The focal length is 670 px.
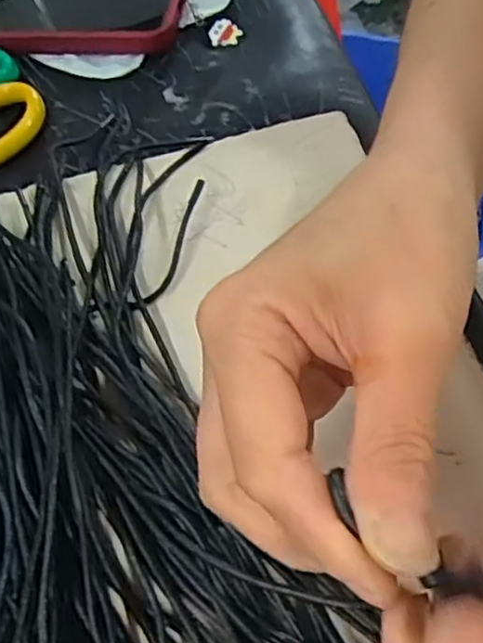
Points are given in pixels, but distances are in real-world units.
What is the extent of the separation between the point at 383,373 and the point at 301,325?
0.02 metres

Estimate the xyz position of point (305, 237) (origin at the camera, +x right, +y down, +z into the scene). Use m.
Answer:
(0.017, -0.022, 0.169)

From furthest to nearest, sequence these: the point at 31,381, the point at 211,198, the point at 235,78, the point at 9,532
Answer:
the point at 235,78 → the point at 211,198 → the point at 31,381 → the point at 9,532

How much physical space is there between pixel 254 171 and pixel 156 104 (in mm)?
108

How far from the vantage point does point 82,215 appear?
12.86 inches

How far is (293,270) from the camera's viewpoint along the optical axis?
0.539 ft

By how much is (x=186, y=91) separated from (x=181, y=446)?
24.3 centimetres

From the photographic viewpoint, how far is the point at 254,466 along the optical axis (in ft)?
0.49

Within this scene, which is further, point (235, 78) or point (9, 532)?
point (235, 78)

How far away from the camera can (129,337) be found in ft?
0.91

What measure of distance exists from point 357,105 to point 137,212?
0.15 meters

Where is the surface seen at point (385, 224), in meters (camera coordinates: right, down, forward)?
(0.037, -0.025, 0.165)

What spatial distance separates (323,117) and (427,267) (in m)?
0.21

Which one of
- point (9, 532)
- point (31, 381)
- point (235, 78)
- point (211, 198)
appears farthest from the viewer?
point (235, 78)

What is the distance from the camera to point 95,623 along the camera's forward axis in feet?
0.72

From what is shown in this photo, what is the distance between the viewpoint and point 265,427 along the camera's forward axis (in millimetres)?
151

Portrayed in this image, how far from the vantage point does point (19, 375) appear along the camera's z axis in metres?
0.27

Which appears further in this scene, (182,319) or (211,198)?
(211,198)

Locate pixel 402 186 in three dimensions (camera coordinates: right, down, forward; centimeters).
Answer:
(4.3, -3.6, 17.1)

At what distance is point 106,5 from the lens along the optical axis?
0.50 m

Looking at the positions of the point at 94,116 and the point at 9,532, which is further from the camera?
the point at 94,116

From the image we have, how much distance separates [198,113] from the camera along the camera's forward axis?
38.9cm

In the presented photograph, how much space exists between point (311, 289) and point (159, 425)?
112 mm
